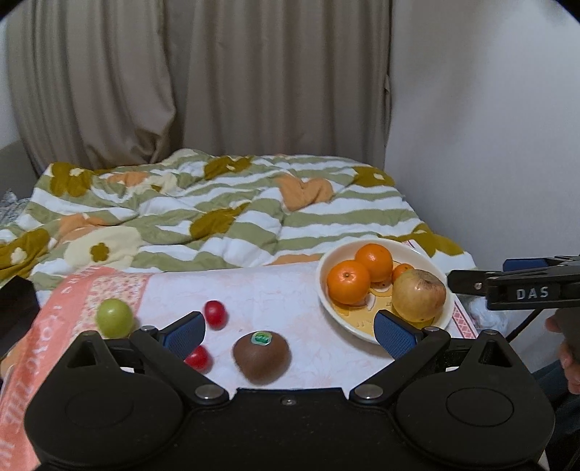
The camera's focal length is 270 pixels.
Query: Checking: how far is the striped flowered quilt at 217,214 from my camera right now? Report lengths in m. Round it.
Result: 0.83
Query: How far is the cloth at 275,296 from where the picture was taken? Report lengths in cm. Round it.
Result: 37
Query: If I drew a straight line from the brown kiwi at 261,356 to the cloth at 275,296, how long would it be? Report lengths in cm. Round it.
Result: 12
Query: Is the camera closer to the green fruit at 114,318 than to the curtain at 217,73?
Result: Yes.
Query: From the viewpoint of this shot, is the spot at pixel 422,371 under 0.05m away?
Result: No.
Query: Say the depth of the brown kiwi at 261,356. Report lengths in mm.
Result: 262
